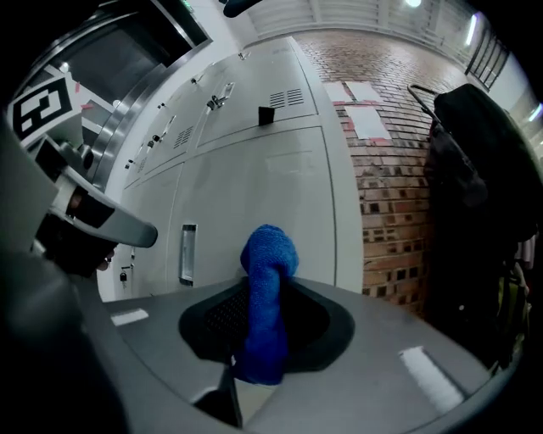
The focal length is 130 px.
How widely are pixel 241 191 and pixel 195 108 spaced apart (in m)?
0.420

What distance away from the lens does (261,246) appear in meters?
0.092

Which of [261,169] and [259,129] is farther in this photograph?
[259,129]

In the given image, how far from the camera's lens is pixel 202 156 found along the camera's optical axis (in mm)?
233

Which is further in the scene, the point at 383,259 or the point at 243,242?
the point at 383,259

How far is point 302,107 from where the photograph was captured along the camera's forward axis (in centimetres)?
18.6

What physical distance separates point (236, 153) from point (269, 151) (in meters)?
0.061

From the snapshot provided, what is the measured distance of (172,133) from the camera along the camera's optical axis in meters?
0.329

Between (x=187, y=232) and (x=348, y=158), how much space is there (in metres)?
0.273

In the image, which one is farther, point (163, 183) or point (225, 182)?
point (163, 183)

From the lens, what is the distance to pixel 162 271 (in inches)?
8.20

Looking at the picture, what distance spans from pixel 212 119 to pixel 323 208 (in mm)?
335

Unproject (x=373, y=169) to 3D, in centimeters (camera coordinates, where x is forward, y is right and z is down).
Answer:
(50.7, 50.0, -22.5)

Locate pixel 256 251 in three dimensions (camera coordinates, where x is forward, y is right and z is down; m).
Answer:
(0.090, -0.011, 0.026)

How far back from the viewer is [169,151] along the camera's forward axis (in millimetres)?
300

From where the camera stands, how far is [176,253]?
0.662 ft

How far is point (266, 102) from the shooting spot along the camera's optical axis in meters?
0.216

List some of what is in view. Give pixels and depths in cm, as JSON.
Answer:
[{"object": "blue cloth", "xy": [265, 293], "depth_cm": 7.7}, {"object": "brick wall", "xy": [381, 170], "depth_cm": 49.4}]
